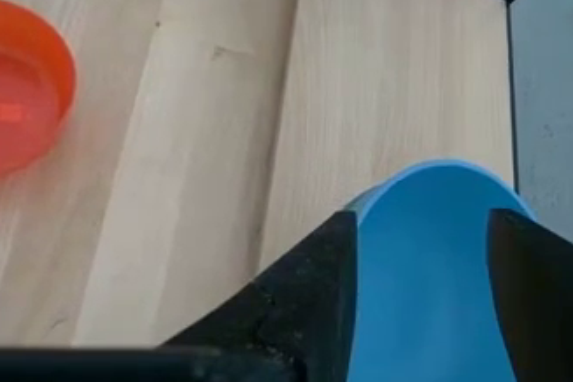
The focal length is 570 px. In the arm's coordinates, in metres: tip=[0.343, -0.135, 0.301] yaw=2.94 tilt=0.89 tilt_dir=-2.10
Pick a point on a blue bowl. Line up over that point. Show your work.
Blue bowl: at (430, 377)
Going straight down, the gripper lands at: (204, 362)
Error right in the picture ~ 0.118 m
Error up in the picture ~ -0.010 m
Picture right, in the arm's axes = (cos(yaw), sin(yaw)) = (cos(2.94), sin(2.94)) = (-0.980, 0.200)
Picture up, in the arm's axes = (-sin(yaw), cos(yaw)) = (-0.200, -0.980)
Move = error right * picture right + error up * picture up = 0.118 * (-0.980, 0.200) + (-0.010) * (-0.200, -0.980) = (-0.114, 0.033) m
Target = tip + move = (0.343, -0.135) + (-0.114, 0.033) = (0.229, -0.102) m
Distance to move = sqrt((-0.114)**2 + 0.033**2) = 0.119 m
Already lined up (within 0.02 m)? 0.119 >= 0.02, so no
